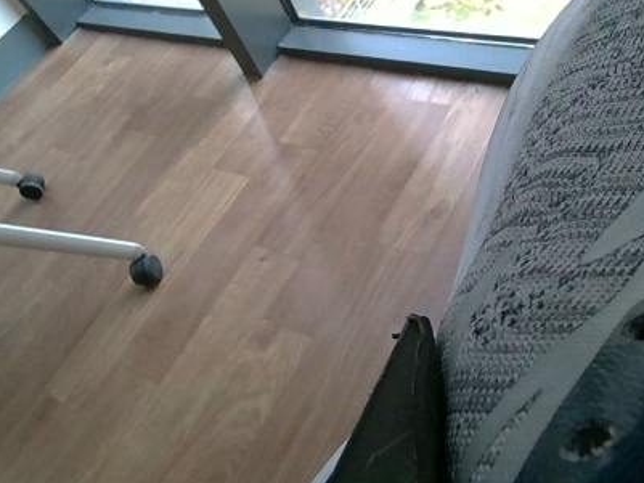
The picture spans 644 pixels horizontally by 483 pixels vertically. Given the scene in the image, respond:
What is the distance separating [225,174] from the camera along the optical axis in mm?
1315

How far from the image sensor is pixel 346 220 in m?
1.111

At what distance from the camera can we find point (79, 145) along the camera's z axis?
5.248ft

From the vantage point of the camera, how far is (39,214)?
1480 mm

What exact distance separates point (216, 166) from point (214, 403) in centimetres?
52.8

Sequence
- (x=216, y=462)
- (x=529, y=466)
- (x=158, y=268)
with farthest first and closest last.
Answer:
(x=158, y=268) > (x=216, y=462) > (x=529, y=466)

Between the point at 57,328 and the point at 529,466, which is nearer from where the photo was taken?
the point at 529,466

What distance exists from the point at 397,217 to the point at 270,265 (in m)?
0.234

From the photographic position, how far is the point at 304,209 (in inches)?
45.99

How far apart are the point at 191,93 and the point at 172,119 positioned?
8.5 centimetres

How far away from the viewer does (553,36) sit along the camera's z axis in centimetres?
13.3

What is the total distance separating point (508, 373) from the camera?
3.02 inches

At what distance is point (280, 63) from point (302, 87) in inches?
5.20

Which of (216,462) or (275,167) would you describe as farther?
(275,167)

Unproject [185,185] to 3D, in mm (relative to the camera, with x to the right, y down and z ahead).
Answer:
(-279, -117, 1344)

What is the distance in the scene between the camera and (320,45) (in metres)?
1.422

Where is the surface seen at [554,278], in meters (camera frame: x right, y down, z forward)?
(0.030, 0.005, 0.082)

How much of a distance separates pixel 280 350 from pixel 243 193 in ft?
1.226

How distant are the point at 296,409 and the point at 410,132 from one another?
1.785 ft

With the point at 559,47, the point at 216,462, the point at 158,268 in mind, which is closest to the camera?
the point at 559,47

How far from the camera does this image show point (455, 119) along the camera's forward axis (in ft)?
3.788

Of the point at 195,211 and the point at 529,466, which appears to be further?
the point at 195,211

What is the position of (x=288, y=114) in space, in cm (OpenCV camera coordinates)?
(-7.0, -26.9, 135.5)
